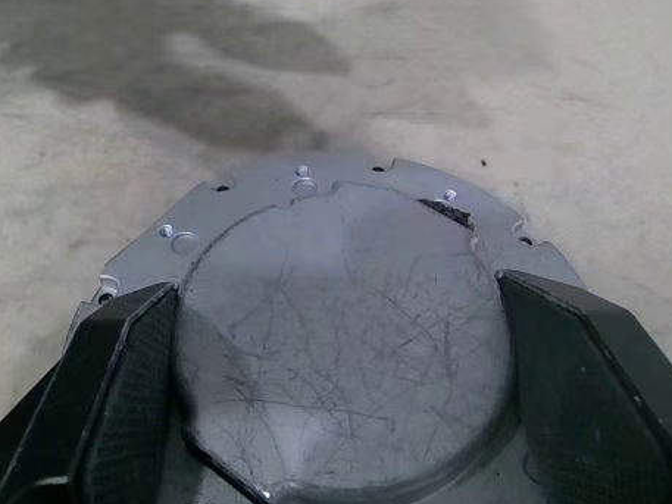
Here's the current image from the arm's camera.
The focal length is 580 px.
[INFO] spatial distance the grey lid @ (337, 337) to pixel (36, 202): 5 inches
[INFO] camera range to pixel (640, 344): 3 inches
[INFO] pixel (208, 443) depth from viewpoint: 3 inches
[INFO] pixel (334, 184) rearward offset from the grey lid @ (337, 337): 1 inch
[INFO] Euclidean distance pixel (640, 344) to pixel (340, 279): 2 inches
